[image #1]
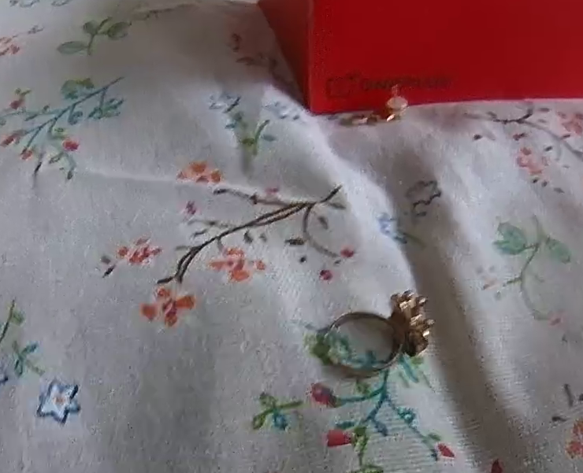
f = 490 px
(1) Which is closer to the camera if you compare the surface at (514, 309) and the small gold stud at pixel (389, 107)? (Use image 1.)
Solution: surface at (514, 309)
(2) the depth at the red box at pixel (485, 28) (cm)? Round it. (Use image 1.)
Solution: 17
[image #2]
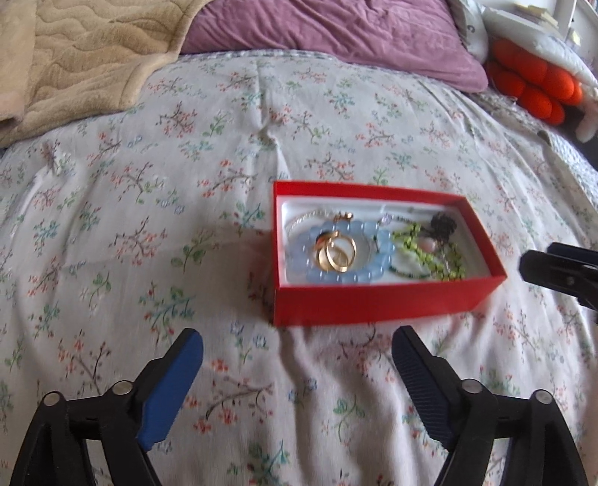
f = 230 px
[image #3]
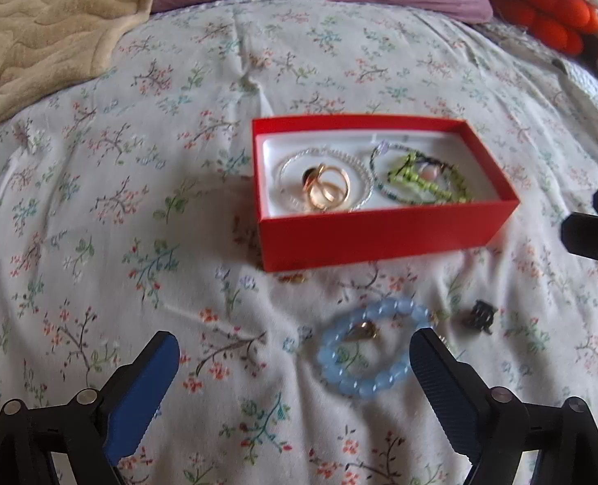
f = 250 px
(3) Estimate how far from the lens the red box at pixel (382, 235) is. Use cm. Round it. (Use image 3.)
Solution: 18
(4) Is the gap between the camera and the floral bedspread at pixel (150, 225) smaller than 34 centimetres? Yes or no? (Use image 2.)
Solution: Yes
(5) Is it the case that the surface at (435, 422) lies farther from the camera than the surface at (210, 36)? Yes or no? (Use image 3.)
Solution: No
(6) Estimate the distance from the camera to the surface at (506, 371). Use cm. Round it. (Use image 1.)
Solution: 12
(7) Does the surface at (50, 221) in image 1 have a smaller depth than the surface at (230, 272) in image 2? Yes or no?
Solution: Yes
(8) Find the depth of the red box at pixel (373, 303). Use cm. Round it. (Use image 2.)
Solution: 17
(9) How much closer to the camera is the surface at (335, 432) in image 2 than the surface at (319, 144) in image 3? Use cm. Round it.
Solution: 6
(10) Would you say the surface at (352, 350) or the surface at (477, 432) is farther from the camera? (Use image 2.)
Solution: surface at (352, 350)
